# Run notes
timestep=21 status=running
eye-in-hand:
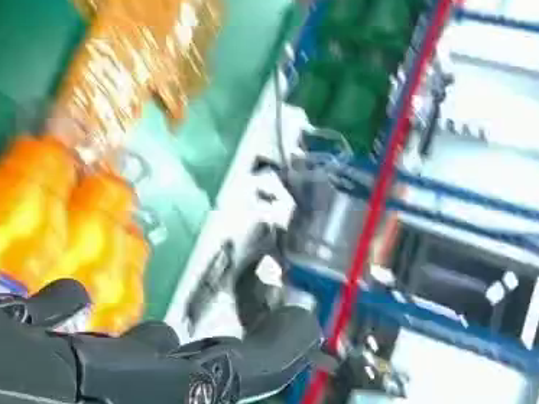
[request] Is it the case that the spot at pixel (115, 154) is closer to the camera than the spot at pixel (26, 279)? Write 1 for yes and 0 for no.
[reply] 0
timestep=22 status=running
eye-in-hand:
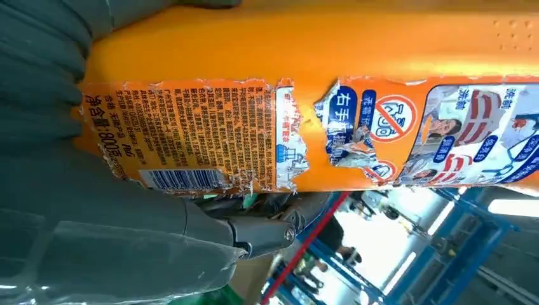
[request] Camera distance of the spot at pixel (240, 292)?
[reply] Somewhere near 973 millimetres.
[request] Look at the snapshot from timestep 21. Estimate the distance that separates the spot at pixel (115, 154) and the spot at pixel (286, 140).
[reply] Roughly 417 millimetres in a straight line.
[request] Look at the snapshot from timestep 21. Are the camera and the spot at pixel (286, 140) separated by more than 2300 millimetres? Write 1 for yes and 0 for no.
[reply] 0
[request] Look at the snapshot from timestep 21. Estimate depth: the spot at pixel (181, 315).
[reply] Somewhere near 934 millimetres.
